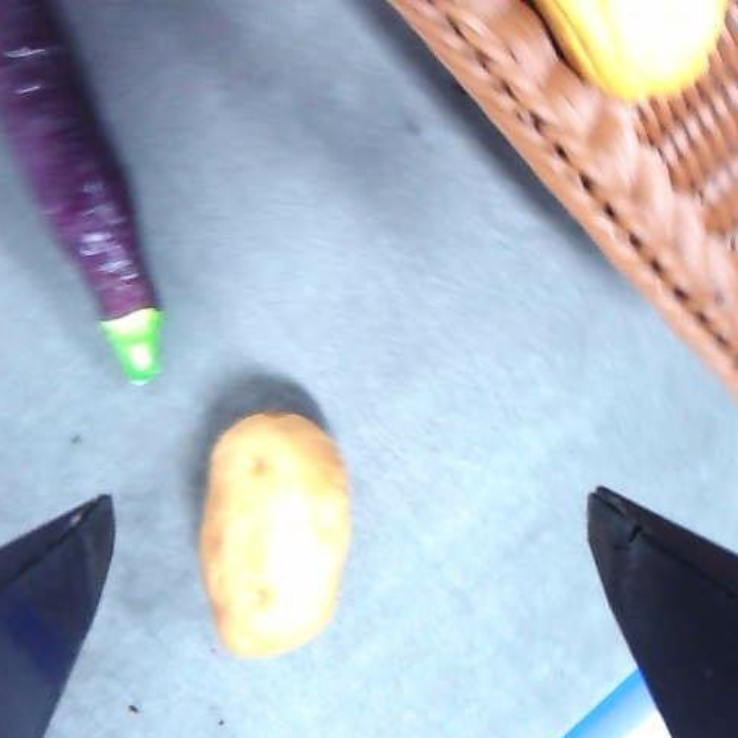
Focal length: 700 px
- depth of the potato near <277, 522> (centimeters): 26.4
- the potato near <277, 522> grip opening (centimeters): 5.9
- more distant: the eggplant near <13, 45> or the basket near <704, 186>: basket
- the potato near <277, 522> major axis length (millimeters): 94
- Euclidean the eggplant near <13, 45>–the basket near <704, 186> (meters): 0.276
